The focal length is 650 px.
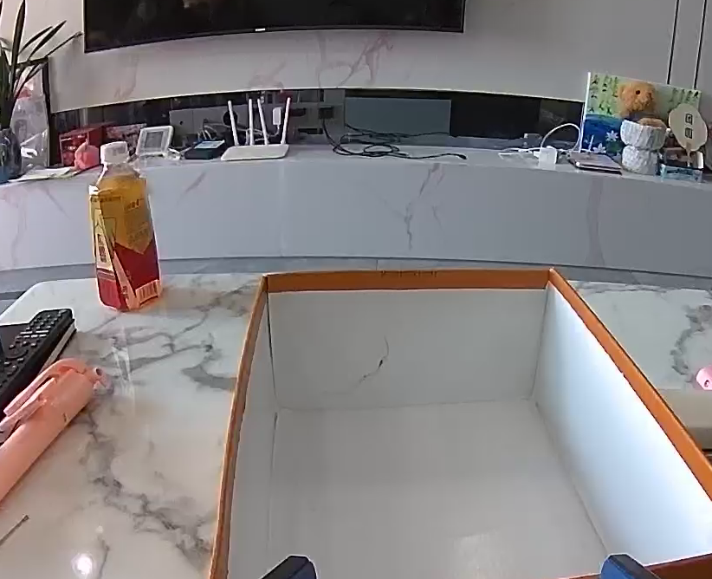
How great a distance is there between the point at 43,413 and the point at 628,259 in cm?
179.9

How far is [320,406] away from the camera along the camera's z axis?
482 millimetres

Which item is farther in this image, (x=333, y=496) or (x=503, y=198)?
(x=503, y=198)

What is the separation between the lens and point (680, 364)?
56.8 centimetres

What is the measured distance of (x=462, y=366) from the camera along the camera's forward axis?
0.474 m

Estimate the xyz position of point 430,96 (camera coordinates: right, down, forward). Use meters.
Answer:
(0.222, -0.636, 2.059)

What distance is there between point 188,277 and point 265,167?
115.6cm

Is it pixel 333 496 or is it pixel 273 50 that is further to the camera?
pixel 273 50

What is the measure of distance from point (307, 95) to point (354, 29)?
261mm

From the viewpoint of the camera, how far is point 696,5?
1.779 meters

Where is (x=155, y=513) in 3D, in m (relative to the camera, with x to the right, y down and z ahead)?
(-0.137, 0.141, 0.399)

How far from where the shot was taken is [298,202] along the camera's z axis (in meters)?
1.908

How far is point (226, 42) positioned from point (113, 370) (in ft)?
5.413

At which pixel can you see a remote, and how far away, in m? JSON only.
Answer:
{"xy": [18, 363], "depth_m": 0.542}

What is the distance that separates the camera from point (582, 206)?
1.844 meters

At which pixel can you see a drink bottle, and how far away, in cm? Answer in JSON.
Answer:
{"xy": [124, 233], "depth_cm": 66.5}

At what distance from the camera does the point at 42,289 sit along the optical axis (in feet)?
2.538

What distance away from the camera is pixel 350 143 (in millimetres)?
2040

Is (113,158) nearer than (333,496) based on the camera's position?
No
